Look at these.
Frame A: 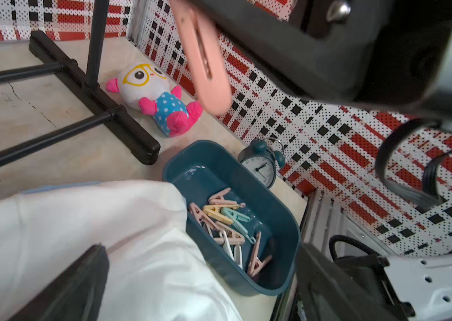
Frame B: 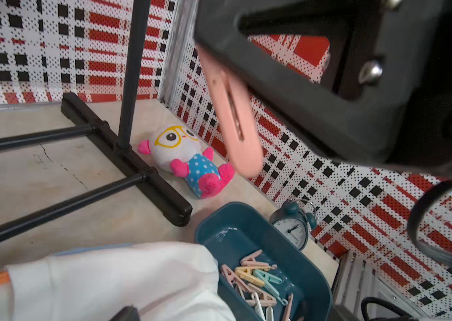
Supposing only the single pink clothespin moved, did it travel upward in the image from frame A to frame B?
no
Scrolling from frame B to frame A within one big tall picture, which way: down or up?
down
